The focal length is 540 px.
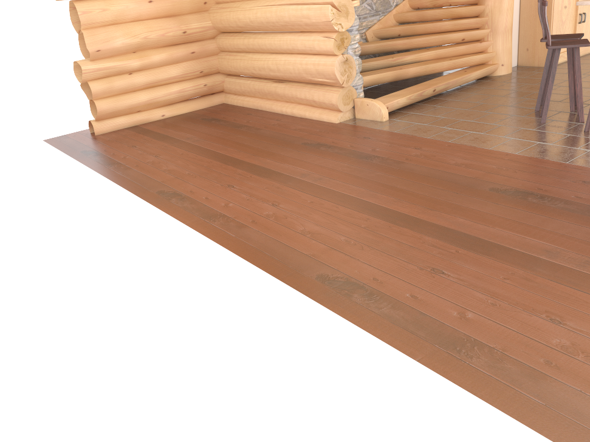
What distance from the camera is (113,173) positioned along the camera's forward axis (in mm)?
6470

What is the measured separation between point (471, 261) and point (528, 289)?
0.46 meters

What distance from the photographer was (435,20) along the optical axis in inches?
356

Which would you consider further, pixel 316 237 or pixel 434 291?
pixel 316 237

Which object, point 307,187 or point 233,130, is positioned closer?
point 307,187

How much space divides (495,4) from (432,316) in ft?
23.5

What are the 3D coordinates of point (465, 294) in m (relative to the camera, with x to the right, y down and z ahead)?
(1.03, 0.44, 3.23)

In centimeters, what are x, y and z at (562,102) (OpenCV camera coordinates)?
(344, -153, 690)

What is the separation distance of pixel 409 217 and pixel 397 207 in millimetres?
229

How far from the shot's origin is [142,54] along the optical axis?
8581 mm

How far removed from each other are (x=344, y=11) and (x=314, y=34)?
1.88 ft

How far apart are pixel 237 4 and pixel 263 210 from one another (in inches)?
194

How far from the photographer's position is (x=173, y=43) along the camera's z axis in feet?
29.0

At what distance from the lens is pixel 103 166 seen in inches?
268

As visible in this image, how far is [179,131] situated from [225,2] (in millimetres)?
2478

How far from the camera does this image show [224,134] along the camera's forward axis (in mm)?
7535

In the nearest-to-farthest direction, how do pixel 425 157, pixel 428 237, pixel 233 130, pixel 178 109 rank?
pixel 428 237
pixel 425 157
pixel 233 130
pixel 178 109

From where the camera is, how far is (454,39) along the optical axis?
8713mm

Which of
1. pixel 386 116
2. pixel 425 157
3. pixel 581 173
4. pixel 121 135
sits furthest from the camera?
pixel 121 135

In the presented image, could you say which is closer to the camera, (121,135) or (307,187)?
(307,187)

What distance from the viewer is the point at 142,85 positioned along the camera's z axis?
343 inches

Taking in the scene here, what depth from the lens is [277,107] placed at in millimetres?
8329

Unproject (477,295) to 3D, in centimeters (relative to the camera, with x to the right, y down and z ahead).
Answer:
(109, 45, 321)
